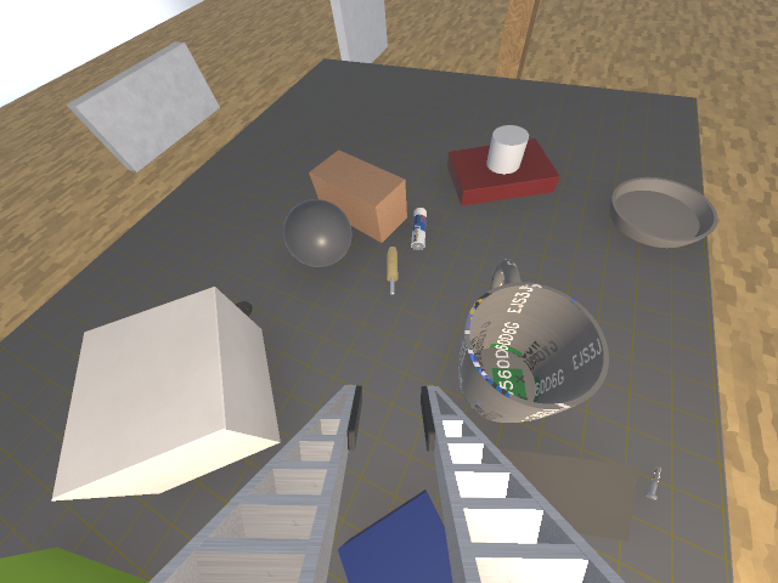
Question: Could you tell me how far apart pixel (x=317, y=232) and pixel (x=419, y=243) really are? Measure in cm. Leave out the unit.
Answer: 10

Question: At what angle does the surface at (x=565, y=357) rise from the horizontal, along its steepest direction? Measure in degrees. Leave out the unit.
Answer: 87

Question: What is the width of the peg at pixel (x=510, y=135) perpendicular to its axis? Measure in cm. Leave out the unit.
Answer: 4

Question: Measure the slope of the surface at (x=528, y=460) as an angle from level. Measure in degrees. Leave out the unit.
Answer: 38

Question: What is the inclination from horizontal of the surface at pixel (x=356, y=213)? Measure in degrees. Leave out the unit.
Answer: 90

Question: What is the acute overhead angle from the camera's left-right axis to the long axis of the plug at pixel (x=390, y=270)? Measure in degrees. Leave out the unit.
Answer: 89

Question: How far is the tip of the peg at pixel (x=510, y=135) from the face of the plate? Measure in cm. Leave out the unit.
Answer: 3

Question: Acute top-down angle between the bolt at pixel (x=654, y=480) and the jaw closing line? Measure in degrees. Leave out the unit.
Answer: 54

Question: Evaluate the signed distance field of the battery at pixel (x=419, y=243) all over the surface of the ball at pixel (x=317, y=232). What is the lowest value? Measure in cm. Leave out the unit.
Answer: 6

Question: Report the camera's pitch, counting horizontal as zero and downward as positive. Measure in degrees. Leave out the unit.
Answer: 58

